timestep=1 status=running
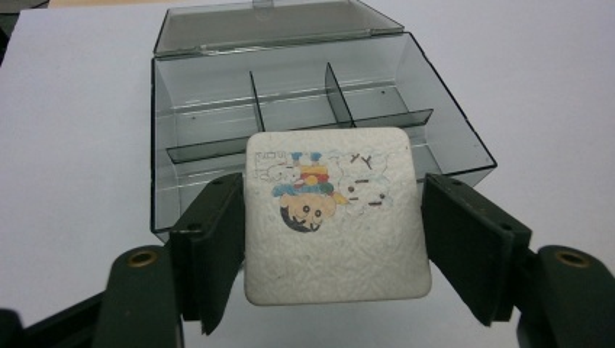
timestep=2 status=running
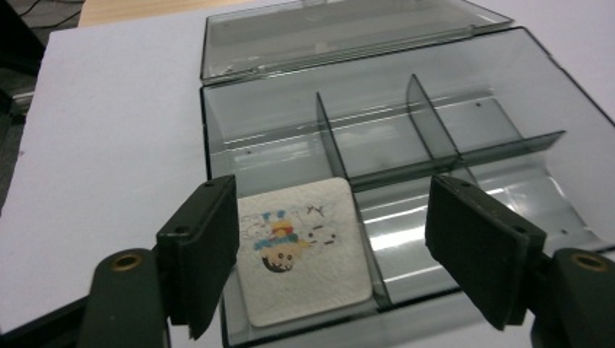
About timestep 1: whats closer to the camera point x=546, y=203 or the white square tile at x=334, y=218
white square tile at x=334, y=218
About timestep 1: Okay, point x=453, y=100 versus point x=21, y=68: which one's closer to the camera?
point x=453, y=100
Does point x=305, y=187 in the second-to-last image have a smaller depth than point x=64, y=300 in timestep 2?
Yep.
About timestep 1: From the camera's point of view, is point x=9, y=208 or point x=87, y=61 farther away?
point x=87, y=61
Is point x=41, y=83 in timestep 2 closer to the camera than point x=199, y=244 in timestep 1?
Nope.
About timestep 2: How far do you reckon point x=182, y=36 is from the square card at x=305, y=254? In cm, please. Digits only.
20.7
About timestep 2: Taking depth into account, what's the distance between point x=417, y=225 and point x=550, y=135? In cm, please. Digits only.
8.2
